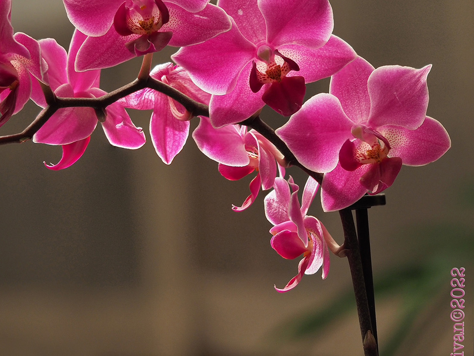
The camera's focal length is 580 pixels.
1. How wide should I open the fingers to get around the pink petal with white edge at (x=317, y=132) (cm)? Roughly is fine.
Around 3 cm across.
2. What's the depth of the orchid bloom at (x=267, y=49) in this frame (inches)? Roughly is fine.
9 in from the camera.
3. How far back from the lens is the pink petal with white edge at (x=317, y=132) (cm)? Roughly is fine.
24 cm from the camera.
